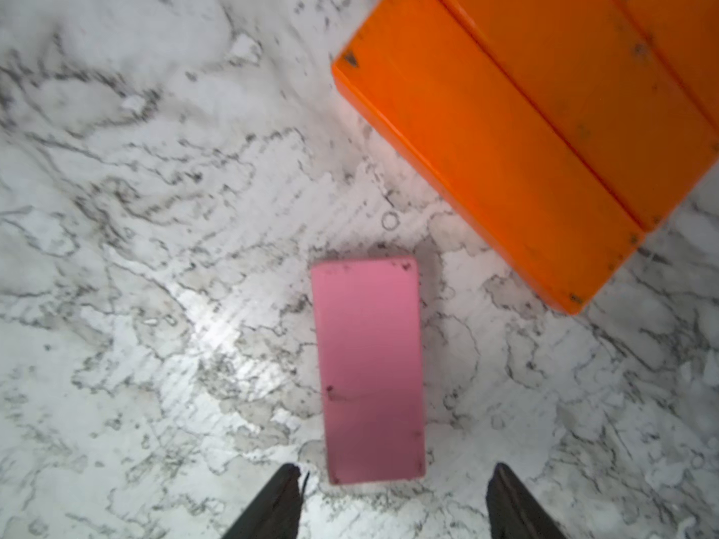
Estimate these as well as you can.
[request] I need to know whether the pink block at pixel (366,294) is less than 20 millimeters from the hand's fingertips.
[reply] No
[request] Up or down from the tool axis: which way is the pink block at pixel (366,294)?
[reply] Up
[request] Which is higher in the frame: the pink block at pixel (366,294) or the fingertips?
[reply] The pink block at pixel (366,294)
